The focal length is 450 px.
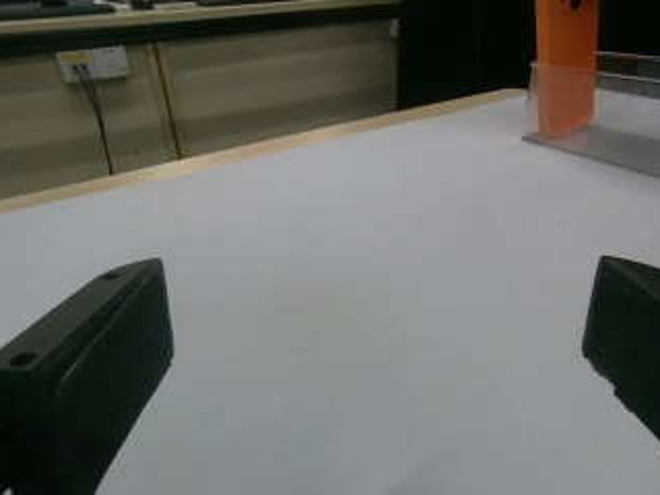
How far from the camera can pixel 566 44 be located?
0.417m

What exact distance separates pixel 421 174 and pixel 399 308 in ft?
0.580

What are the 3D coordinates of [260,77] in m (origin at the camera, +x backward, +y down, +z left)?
(-1.530, -0.582, 0.236)

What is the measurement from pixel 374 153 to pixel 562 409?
294mm

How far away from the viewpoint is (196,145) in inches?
59.68

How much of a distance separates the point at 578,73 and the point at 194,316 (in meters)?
0.367

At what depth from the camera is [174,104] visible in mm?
1415

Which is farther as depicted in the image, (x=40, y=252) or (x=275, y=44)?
(x=275, y=44)

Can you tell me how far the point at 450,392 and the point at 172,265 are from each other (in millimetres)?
182

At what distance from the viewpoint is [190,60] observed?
1389 mm

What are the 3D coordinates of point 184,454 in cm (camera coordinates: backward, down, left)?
(-17.0, 7.9, 5.5)

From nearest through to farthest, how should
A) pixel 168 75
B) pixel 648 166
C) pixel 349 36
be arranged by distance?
1. pixel 648 166
2. pixel 168 75
3. pixel 349 36

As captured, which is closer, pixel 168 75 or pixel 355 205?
pixel 355 205

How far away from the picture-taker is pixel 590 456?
0.162 meters

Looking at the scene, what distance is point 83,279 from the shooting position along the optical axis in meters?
0.268

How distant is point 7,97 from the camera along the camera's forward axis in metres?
1.151

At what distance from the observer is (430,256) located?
276 millimetres

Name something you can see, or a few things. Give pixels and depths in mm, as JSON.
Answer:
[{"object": "case", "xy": [564, 62], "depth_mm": 421}, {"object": "tray", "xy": [656, 155], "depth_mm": 360}]
